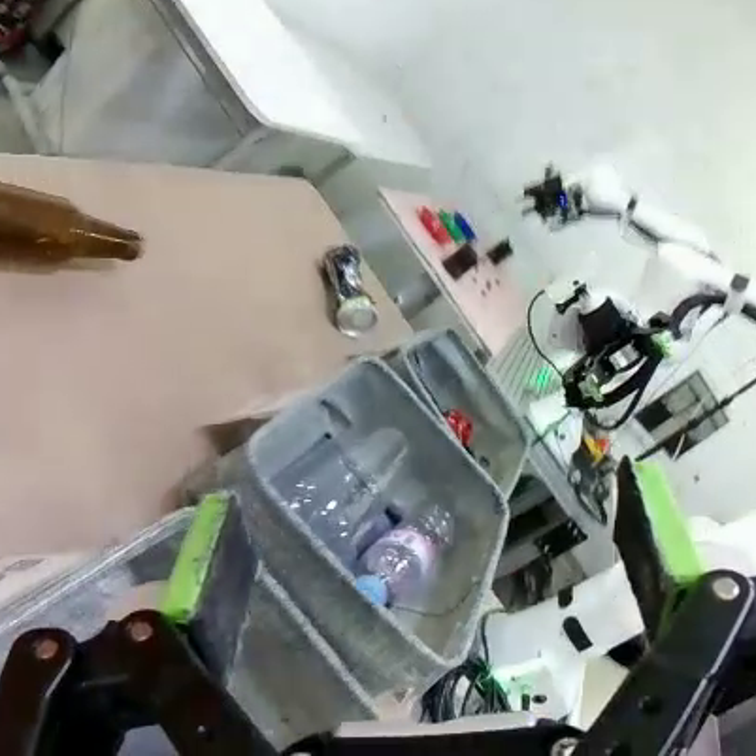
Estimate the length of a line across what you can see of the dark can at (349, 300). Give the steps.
Real span ≈ 13.0 cm
Edges: (334, 248), (360, 335)
Apparent span = √((360 − 334)² + (335 − 248)²) = 91 px
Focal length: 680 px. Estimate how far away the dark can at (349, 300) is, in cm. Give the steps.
Distance = focal length × real span / apparent span = 680 × 13.0 / 91 = 97.1 cm
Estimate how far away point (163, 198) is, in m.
0.700
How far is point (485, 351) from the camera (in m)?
2.065
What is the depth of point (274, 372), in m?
0.693
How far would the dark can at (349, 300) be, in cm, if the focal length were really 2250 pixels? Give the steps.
Distance = focal length × real span / apparent span = 2250 × 13.0 / 91 = 321.4 cm
